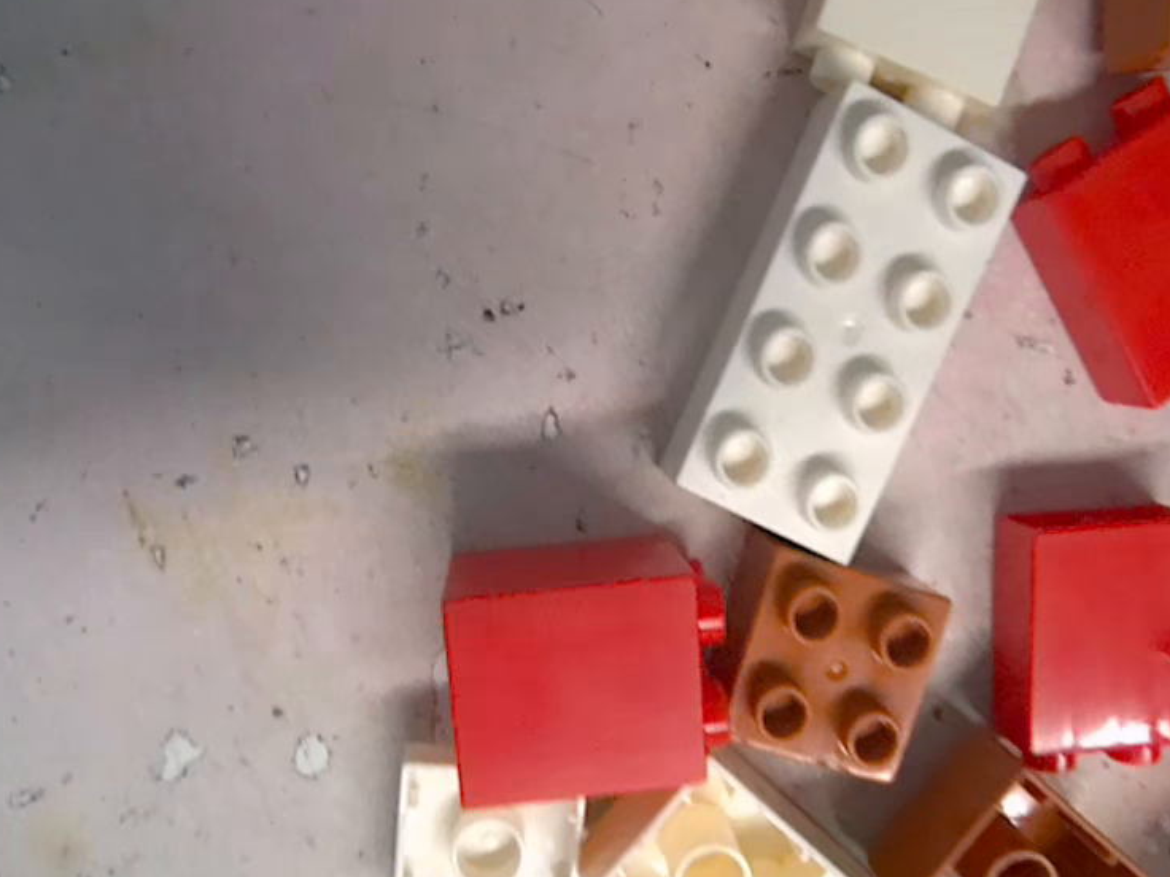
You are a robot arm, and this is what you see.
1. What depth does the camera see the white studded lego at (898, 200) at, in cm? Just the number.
16.7
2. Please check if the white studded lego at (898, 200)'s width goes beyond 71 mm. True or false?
False.
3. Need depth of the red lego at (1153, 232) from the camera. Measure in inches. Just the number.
6.8
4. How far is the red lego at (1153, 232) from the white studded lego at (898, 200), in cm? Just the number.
4.4
